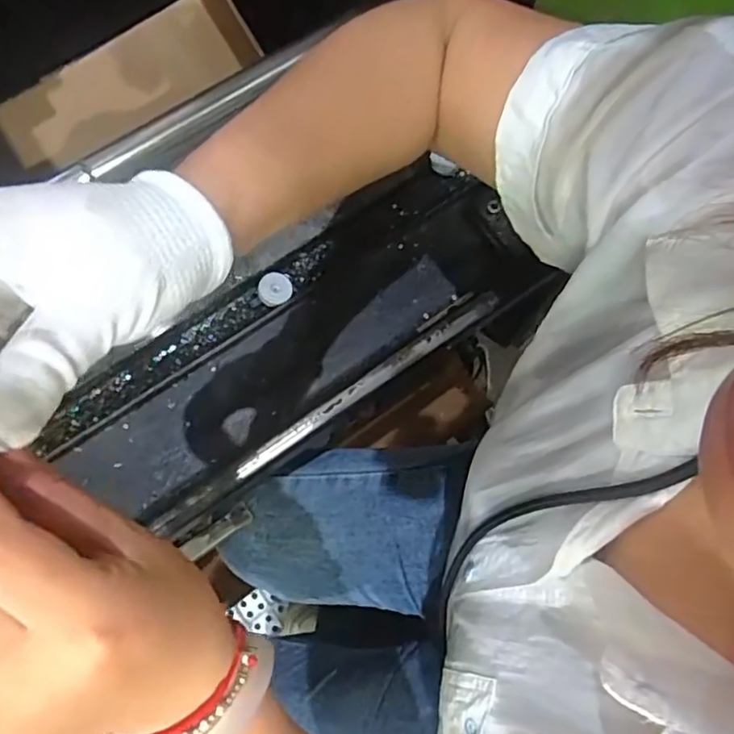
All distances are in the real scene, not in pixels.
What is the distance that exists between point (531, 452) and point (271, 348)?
29.8cm

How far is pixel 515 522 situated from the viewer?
0.302 metres

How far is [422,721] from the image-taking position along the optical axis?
1.691ft

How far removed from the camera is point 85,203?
0.205 meters

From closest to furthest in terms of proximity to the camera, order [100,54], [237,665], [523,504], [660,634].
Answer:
[660,634] < [237,665] < [523,504] < [100,54]

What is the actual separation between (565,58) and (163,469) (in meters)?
0.428

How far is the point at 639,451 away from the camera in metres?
0.235

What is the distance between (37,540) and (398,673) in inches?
18.07

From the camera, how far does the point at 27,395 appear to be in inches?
7.22

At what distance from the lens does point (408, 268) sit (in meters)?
0.565

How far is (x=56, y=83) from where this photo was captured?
0.772 metres

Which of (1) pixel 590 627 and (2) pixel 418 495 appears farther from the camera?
(2) pixel 418 495

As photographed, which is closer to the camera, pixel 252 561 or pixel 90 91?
pixel 252 561

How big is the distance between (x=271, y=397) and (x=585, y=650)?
355 millimetres

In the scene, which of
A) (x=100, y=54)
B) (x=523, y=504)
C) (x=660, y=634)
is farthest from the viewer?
(x=100, y=54)

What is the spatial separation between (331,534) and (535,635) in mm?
299

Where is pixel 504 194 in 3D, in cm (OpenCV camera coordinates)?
(7.5, -9.4, 32.5)

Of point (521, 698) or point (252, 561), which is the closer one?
point (521, 698)

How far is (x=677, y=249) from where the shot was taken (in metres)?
0.224

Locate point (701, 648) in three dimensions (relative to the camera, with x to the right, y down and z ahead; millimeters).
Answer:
(108, 91, 194)

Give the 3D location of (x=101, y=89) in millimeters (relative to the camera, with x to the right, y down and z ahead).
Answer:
(-353, -369, 793)

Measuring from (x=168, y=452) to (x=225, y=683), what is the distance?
317mm

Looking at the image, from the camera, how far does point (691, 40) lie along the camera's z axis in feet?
0.750
